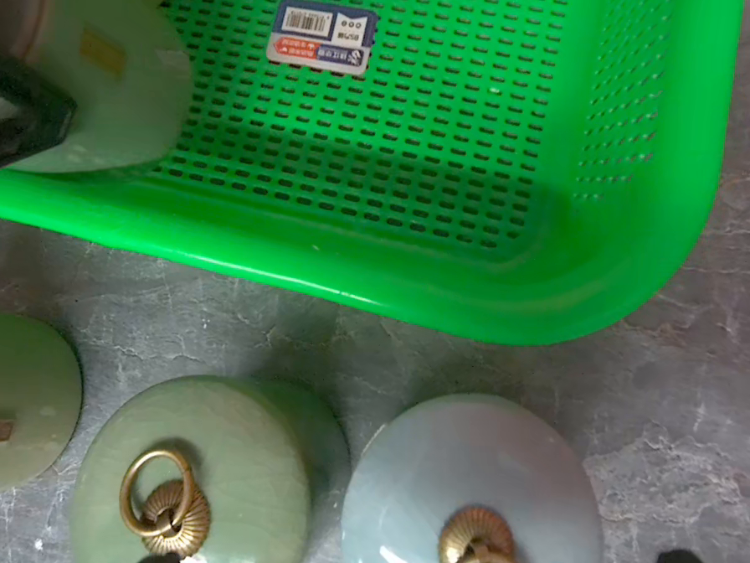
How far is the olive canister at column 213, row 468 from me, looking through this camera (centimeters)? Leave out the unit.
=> 17.8
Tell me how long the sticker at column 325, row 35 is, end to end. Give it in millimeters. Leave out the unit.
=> 55
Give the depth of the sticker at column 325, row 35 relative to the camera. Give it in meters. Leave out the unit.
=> 0.303
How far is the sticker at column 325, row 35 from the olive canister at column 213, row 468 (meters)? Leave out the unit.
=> 0.216
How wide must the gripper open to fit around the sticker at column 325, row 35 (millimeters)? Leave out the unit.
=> 34
